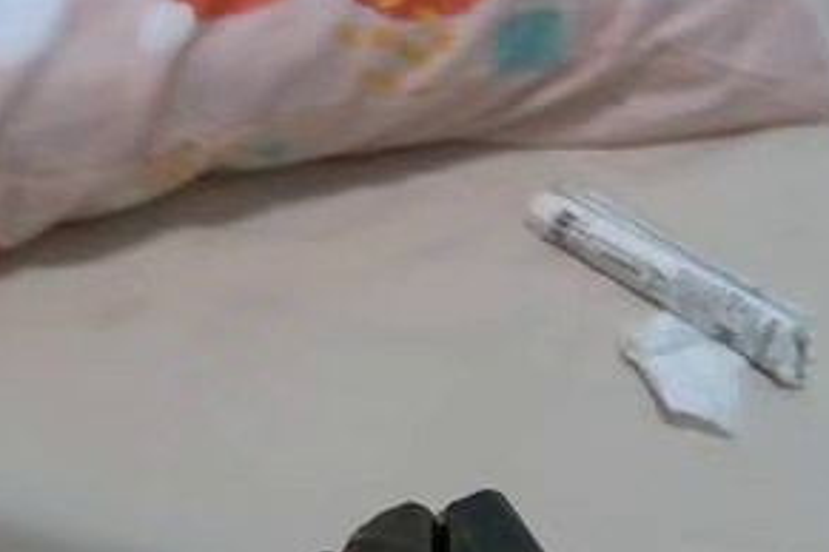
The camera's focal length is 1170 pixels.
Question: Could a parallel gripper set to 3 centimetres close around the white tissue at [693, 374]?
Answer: no

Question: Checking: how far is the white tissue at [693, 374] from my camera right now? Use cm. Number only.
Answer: 48.4

